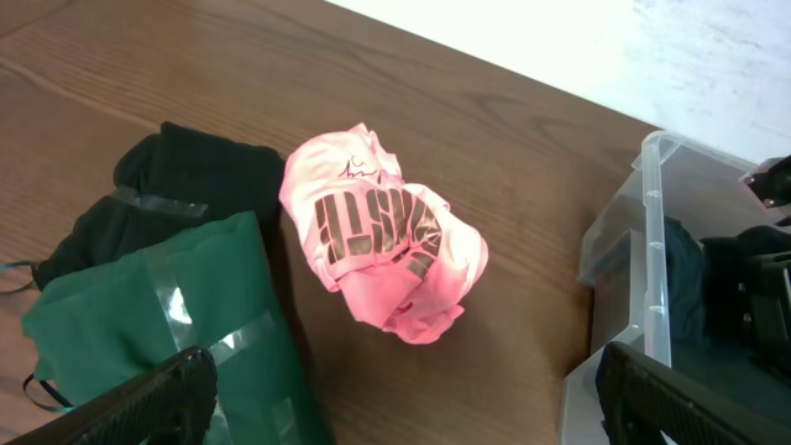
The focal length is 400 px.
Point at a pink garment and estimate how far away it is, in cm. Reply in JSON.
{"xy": [393, 252], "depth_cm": 32.1}
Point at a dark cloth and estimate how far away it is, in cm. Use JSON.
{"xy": [186, 166], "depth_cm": 33.2}
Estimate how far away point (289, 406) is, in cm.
25.6
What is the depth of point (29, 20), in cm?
46.4
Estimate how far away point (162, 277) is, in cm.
25.1
